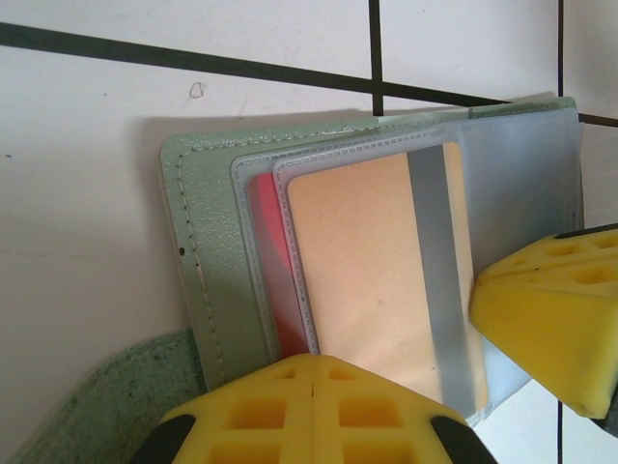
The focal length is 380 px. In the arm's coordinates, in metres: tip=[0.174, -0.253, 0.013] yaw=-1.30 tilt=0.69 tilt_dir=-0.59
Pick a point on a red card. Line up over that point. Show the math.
Red card: pixel (266, 243)
Going straight down, the gripper lands at: (300, 365)
Gap right in the image ≈ -0.013 m
Gap up in the image ≈ 0.033 m
Image right, in the arm's axes = (cos(yaw), sin(yaw)) = (cos(-1.30), sin(-1.30)) = (0.267, -0.964)
Image up, in the arm's axes = (-sin(yaw), cos(yaw)) = (0.964, 0.267)
Move = gap right * image right + gap up * image up = -0.013 * (0.267, -0.964) + 0.033 * (0.964, 0.267) = (0.028, 0.021) m
New position = tip + move = (0.174, -0.253) + (0.028, 0.021) = (0.202, -0.232) m
Length of the move = sqrt(0.028^2 + 0.021^2) = 0.035 m
Already lined up (within 0.02 m)? 0.035 >= 0.02, so no
